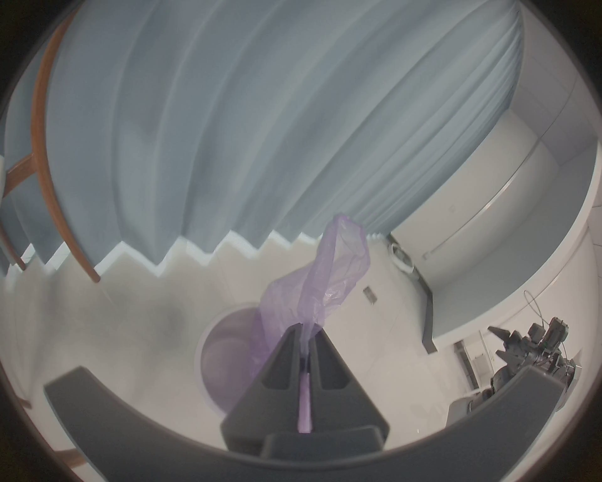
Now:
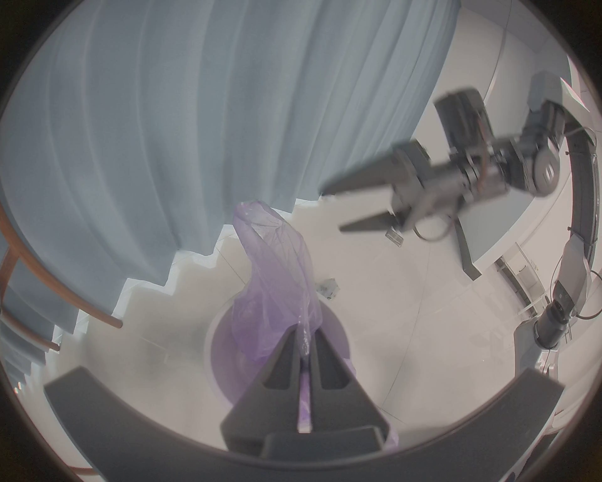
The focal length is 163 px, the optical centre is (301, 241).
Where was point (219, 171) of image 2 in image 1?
[250, 186]
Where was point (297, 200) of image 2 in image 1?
[301, 234]
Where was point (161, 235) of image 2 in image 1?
[175, 219]
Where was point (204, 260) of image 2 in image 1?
[200, 256]
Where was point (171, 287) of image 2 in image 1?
[161, 269]
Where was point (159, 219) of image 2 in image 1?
[180, 204]
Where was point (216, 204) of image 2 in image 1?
[234, 212]
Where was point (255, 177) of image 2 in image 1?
[277, 205]
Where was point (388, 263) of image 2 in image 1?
[357, 316]
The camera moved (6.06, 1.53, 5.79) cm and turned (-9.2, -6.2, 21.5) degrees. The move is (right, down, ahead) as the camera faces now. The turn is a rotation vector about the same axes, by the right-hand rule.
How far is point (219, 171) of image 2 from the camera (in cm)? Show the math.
In image 1: (250, 186)
Lens distortion: too large to triangulate
Depth by eye ≈ 42.6 cm
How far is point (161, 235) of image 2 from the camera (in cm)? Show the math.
In image 1: (175, 219)
Lens distortion: too large to triangulate
Depth by eye ≈ 36.5 cm
